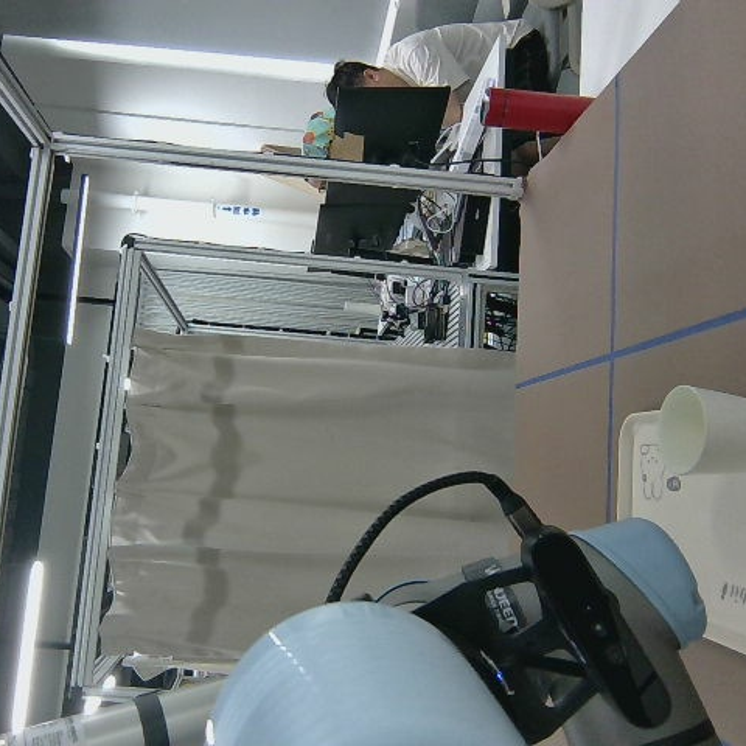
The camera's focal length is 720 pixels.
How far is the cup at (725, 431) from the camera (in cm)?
60.0
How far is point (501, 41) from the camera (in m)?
2.18
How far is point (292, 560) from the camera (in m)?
1.86
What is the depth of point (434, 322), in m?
2.25
